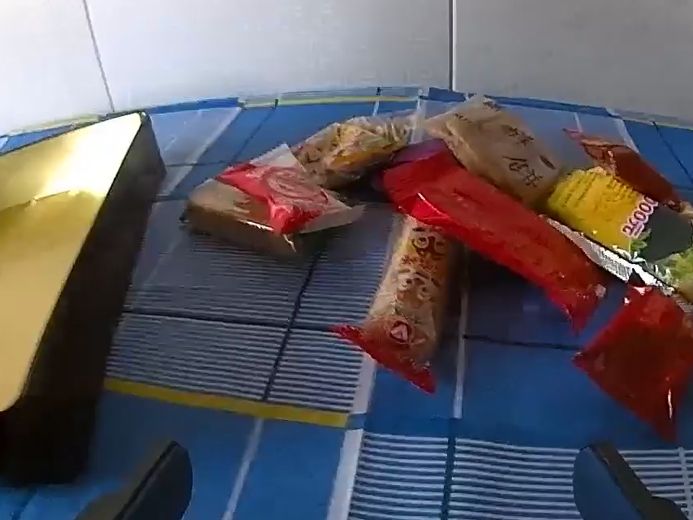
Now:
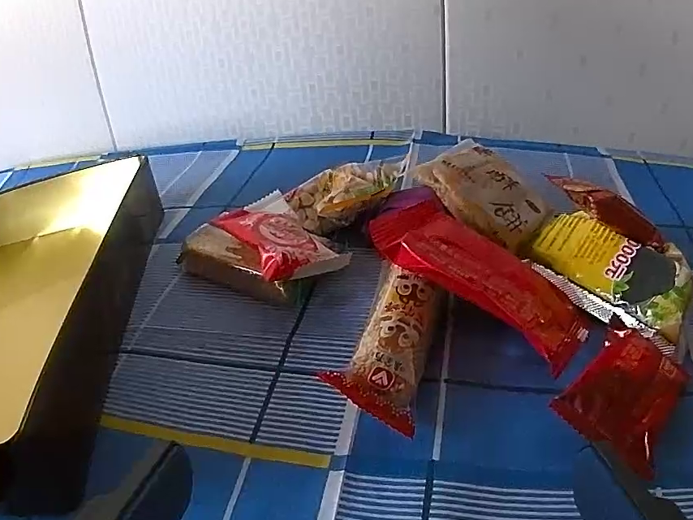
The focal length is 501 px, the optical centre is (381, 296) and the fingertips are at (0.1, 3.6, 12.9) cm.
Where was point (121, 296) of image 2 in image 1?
[123, 256]
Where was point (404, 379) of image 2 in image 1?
[424, 333]
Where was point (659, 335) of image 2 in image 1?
[678, 293]
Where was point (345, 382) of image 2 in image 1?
[362, 337]
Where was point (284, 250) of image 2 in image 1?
[295, 202]
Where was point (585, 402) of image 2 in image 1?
[607, 359]
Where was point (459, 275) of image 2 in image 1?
[477, 228]
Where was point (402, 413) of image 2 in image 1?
[423, 368]
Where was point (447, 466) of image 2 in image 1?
[469, 424]
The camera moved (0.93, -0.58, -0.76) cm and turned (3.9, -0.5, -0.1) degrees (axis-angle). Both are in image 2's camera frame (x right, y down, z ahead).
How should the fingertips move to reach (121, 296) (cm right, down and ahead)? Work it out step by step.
Same point in image 1: (123, 256)
Lens distortion: too large to triangulate
Estimated depth: about 26.8 cm
Right of the camera: about -15.4 cm
Down from the camera: about 0.0 cm
From the fingertips = (right, down, depth) - fingertips = (-15.4, 0.0, 26.8) - (0.1, 3.6, 12.9) = (-15.5, -3.6, 13.9) cm
Between the fingers? no
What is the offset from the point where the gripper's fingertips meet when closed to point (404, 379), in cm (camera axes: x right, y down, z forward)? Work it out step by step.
Same point in image 1: (424, 333)
Lens distortion: small
With the camera's turn undone = (424, 333) rotated by (-3.9, 0.5, 0.1) degrees = (429, 368)
Shift in x = 429 - 404 = 25 px
Pixels from centre = 429 - 381 = 48 px
Depth = (focal length * move right - pixels from centre * move ahead) / shift = (501 * 0.93 - 48 * (-0.76)) / 25 = (465.93 - (-36.48)) / 25 = 502.41 / 25 = 20.1 cm
Right of the camera = (x - centre x) * depth / focal length = (404 - 381) * 20.1 / 501 = 0.9 cm
Down from the camera = (y - centre y) * depth / focal length = (379 - 296) * 20.1 / 501 = 3.3 cm
From the fingertips = (right, down, depth) - fingertips = (0.9, 3.3, 20.1) - (0.1, 3.6, 12.9) = (0.8, -0.3, 7.2) cm
Between the fingers? no
